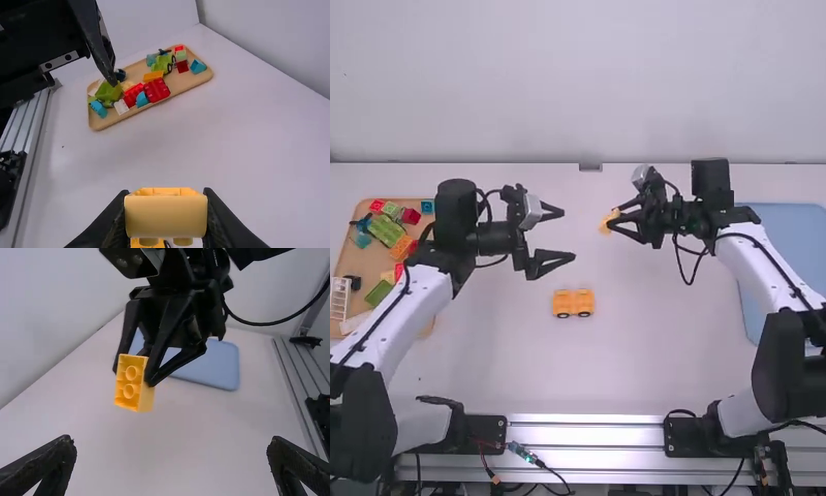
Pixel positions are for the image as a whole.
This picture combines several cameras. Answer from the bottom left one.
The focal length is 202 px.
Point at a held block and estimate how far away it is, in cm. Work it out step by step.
Pixel: (133, 384)
Endpoints: (132, 411), (137, 356)
Apparent size = sqrt((137 - 132)^2 + (411 - 356)^2) = 55 px
Actual size: about 4.7 cm
Depth = focal length * actual size / apparent size = 202 * 4.7 / 55 = 17.3 cm
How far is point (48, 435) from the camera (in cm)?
39.7
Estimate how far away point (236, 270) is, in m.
0.736
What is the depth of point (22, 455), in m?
0.363
